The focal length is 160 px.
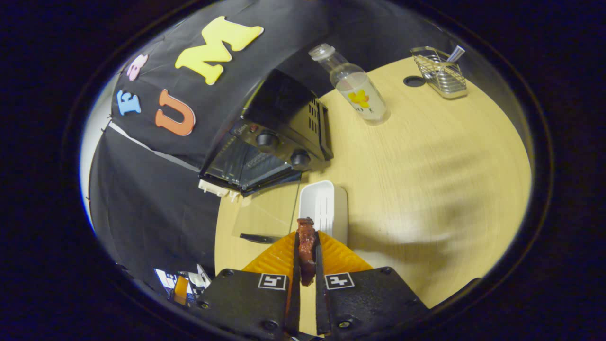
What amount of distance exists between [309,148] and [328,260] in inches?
7.55

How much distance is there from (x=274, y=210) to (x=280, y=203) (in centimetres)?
2.8

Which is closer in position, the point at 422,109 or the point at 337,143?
the point at 422,109

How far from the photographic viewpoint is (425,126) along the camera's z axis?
0.174m

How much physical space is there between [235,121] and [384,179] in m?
0.237

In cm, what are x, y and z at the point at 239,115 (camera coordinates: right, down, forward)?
(-8.9, -9.2, 18.1)

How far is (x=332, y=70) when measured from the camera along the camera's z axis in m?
0.171

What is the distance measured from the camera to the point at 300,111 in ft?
0.875

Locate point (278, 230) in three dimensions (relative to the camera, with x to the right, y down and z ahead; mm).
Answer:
(-59, 148, 327)

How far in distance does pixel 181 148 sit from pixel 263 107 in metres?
1.052

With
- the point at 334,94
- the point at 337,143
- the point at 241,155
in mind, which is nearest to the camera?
the point at 337,143

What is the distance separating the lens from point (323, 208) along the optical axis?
253mm

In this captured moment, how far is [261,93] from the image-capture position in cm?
20.9

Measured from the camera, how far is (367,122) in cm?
25.7

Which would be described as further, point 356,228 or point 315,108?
point 315,108

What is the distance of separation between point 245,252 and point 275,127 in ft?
1.522

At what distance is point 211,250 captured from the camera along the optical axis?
89.8 cm

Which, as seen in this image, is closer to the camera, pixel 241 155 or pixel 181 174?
pixel 241 155

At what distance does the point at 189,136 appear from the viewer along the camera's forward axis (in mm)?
722

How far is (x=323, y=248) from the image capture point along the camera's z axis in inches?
3.95

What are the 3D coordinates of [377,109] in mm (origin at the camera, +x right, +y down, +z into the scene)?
(125, -124, 213)

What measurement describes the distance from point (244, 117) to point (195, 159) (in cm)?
109.6

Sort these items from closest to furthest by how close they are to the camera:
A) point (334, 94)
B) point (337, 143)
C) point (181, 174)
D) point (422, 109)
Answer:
1. point (422, 109)
2. point (337, 143)
3. point (334, 94)
4. point (181, 174)
